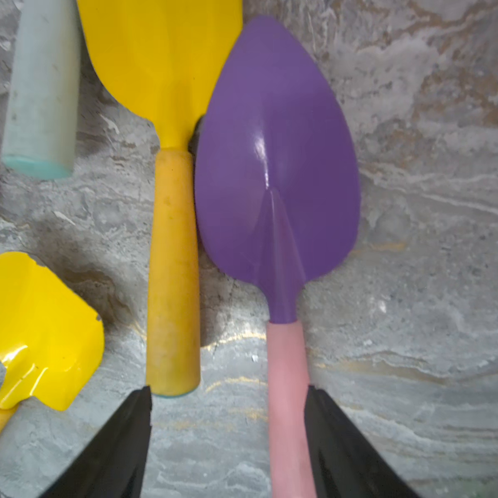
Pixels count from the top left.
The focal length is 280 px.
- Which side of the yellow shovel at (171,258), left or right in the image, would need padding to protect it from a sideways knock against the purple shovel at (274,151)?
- Right
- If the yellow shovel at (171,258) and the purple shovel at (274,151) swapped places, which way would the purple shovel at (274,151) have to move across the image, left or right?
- Left
